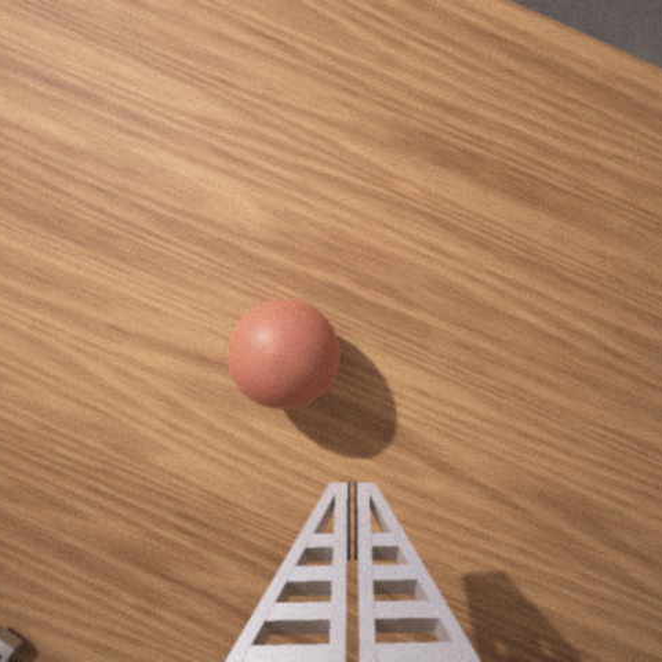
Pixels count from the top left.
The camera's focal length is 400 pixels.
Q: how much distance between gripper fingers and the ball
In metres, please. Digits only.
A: 0.045
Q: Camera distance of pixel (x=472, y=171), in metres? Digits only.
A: 0.168
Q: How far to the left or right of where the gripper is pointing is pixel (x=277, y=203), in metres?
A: left 0.030
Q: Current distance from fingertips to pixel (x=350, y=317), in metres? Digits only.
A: 0.076
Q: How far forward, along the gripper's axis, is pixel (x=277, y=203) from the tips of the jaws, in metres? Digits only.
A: 0.103
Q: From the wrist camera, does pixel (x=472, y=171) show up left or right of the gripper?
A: right
